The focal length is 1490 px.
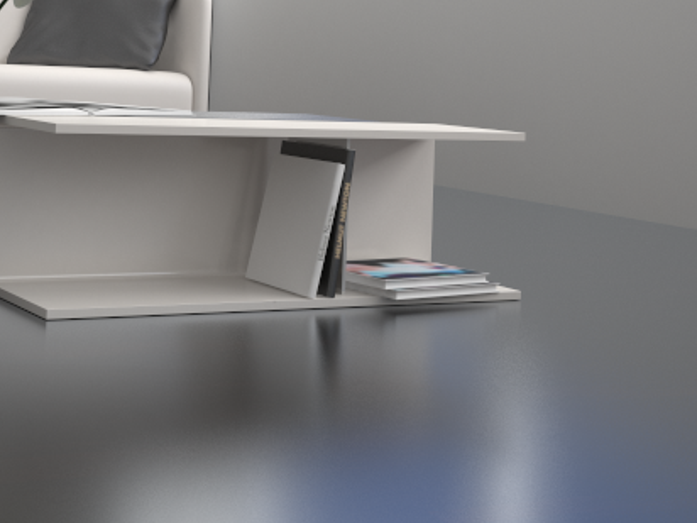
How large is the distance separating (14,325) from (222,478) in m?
0.85

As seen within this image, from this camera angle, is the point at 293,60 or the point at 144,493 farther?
the point at 293,60

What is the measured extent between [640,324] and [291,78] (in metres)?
3.90

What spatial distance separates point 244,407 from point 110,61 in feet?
9.14

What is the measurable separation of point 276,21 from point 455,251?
3.16 metres

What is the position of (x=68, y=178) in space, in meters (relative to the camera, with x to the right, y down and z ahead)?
(-0.51, -0.14, 2.71)

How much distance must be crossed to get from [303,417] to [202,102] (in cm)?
279

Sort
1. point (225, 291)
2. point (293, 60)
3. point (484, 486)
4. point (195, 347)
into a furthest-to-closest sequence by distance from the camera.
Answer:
point (293, 60) → point (225, 291) → point (195, 347) → point (484, 486)

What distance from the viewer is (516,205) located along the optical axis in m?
4.95

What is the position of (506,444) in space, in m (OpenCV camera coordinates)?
(0.18, 0.20, 1.85)

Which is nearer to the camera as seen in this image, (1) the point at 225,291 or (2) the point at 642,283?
(1) the point at 225,291

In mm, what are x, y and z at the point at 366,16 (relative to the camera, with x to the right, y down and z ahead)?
(80, -969, 5960)

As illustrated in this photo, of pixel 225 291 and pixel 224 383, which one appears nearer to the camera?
pixel 224 383

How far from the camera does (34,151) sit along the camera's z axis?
8.76 feet

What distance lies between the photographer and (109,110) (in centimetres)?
278

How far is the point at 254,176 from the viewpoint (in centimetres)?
293

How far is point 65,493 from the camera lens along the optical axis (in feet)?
4.99

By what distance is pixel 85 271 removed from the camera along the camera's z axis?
2.76m

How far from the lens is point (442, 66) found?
5.53m

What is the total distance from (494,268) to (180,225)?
0.84 m

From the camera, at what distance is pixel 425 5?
560 centimetres

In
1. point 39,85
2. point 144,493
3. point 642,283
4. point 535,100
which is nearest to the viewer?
point 144,493

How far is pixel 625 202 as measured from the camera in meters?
4.75
